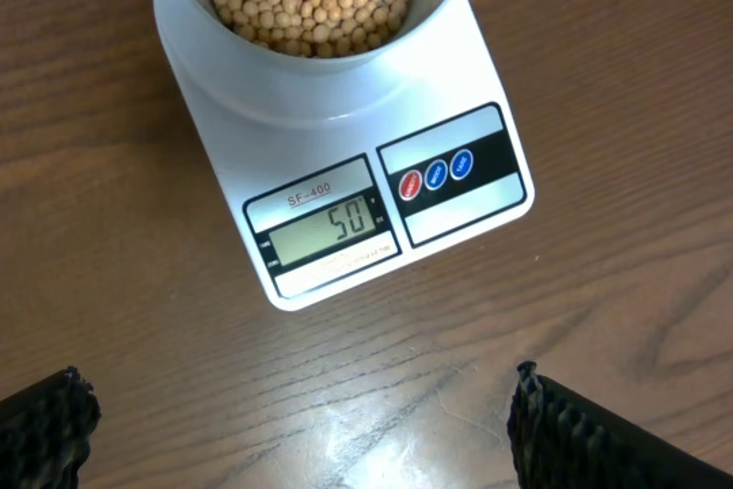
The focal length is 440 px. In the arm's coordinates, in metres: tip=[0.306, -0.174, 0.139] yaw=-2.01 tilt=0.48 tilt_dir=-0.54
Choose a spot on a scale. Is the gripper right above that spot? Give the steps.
Scale: at (365, 155)
Where the gripper would land: (287, 313)
Offset right in the picture ≈ 0.038 m
Offset up in the picture ≈ 0.082 m
Picture right, in the arm's axes = (cos(yaw), sin(yaw)) = (cos(-2.01), sin(-2.01)) = (-0.425, -0.905)
Picture up, in the arm's axes = (-sin(yaw), cos(yaw)) = (0.905, -0.425)
Move = offset right × picture right + offset up × picture up = 0.038 × (-0.425, -0.905) + 0.082 × (0.905, -0.425) = (0.058, -0.069) m
Goal = tip + move = (0.306, -0.174) + (0.058, -0.069) = (0.364, -0.243) m
Distance to move = √(0.058² + (-0.069)²) = 0.090 m
Lined up (within 0.02 m)? 0.090 ≥ 0.02, so no
